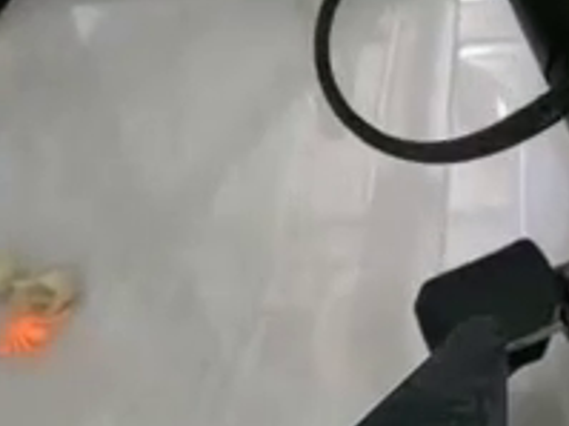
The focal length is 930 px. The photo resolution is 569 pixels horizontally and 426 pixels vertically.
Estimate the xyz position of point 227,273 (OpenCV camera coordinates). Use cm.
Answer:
(-2.0, 2.4, 38.3)

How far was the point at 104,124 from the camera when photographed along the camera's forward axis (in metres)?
0.487

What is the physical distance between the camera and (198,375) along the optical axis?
34.5cm

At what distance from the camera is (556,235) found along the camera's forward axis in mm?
353

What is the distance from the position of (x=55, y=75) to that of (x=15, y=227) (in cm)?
12.4

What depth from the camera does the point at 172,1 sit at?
1.886ft

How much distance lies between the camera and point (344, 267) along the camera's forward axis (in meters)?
0.368

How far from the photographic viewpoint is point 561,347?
31.1cm

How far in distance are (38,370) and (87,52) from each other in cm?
23.0

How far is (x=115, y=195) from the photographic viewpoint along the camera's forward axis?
17.27 inches

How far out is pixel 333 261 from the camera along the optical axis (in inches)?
14.66

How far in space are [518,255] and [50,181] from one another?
0.268 m

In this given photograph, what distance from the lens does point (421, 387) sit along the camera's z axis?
0.085 m

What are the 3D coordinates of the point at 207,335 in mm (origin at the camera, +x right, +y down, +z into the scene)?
(-26, 45, 359)

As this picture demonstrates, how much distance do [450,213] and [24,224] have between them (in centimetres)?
18.5

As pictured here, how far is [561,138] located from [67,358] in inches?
8.55

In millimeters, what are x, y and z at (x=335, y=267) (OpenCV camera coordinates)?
(22, 21, 369)

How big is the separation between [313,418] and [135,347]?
3.14 inches
